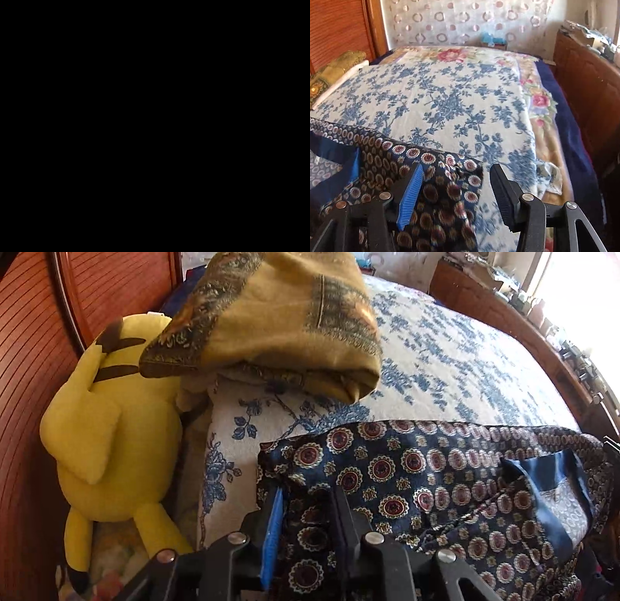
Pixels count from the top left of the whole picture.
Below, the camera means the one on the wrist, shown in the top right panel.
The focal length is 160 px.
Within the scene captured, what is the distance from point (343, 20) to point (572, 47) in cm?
216.0

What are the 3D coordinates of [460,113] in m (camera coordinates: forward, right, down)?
(0.264, -0.007, -0.021)

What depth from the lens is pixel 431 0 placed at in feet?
4.951

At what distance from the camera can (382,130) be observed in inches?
9.36

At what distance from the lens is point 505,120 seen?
25.2 centimetres

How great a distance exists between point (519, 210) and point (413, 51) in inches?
58.84

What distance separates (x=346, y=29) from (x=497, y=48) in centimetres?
159.7

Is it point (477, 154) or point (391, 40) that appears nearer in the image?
point (477, 154)

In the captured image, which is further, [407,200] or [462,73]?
[462,73]

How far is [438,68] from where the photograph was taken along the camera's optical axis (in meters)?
0.400

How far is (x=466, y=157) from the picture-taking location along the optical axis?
0.182 m

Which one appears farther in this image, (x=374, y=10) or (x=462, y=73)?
(x=374, y=10)

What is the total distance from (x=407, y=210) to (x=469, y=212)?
94 millimetres

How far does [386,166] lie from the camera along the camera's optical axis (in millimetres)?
156

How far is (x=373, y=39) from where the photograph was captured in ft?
3.652

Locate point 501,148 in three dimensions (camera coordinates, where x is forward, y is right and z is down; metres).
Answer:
(0.212, 0.051, 0.031)

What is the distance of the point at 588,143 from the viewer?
1003 millimetres
